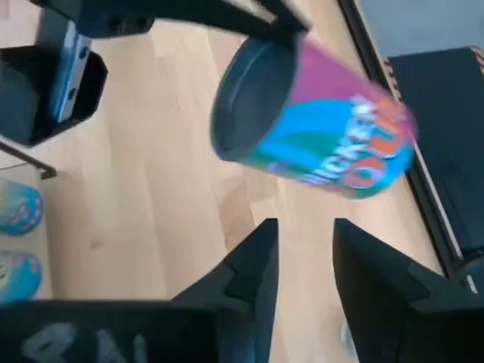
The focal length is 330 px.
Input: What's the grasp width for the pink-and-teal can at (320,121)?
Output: 5.8 centimetres
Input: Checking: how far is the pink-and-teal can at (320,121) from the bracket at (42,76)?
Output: 11.7 centimetres
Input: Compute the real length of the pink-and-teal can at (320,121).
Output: 10.6 centimetres
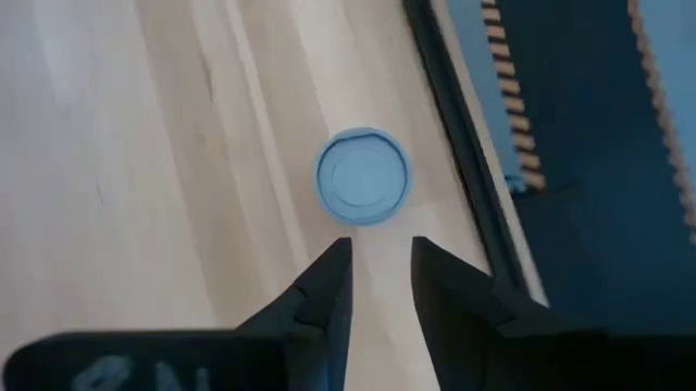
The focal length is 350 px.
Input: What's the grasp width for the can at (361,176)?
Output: 6.2 centimetres
